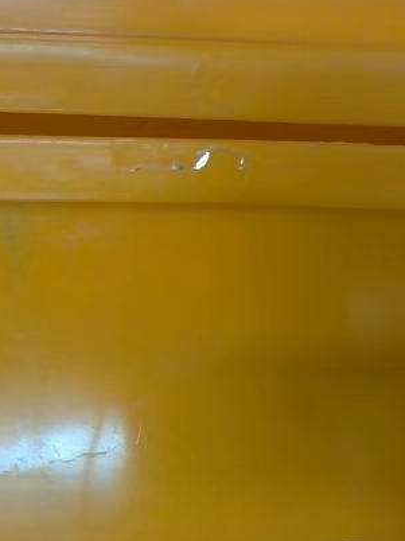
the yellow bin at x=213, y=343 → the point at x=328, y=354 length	4.8 centimetres.
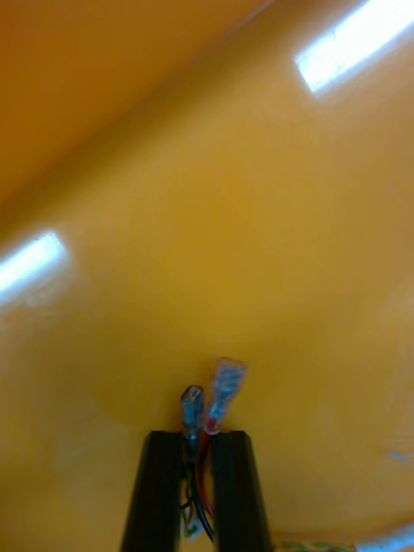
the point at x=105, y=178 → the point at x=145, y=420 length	7.0 centimetres.
